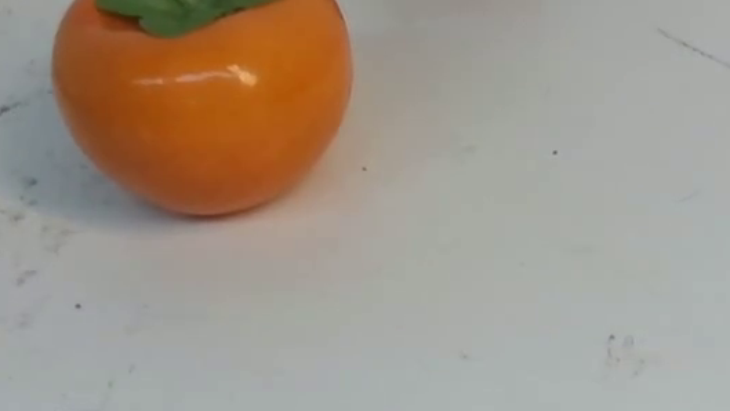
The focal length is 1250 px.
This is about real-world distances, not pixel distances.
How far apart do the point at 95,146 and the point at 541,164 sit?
127 mm

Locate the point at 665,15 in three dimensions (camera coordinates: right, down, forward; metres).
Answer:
(0.106, -0.067, 0.442)

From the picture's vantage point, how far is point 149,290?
35.0cm

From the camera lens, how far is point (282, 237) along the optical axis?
36.2 cm

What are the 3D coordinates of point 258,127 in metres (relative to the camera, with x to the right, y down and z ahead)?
(-0.028, -0.020, 0.344)

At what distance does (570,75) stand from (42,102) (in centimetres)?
17.5

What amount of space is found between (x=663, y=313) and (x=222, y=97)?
0.420ft

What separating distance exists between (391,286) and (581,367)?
0.198 feet

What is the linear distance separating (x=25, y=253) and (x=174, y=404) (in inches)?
3.28

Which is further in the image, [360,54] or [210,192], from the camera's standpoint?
[360,54]

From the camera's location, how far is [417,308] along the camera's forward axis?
1.085 feet

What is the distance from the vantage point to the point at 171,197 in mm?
356

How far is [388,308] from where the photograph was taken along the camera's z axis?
1.090 ft

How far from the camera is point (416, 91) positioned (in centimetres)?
41.9

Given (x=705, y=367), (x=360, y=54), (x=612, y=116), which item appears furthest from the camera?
(x=360, y=54)

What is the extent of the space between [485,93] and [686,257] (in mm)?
105

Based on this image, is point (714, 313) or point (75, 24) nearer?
point (714, 313)

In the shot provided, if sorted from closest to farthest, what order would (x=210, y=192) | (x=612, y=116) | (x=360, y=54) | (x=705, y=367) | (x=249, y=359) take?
1. (x=705, y=367)
2. (x=249, y=359)
3. (x=210, y=192)
4. (x=612, y=116)
5. (x=360, y=54)

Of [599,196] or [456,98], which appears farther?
[456,98]

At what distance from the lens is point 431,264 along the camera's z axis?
1.130 ft

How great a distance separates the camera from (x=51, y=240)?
0.373m

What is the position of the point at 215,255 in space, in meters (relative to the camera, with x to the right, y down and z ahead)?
(-0.041, 0.014, 0.359)

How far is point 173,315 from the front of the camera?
34.0cm
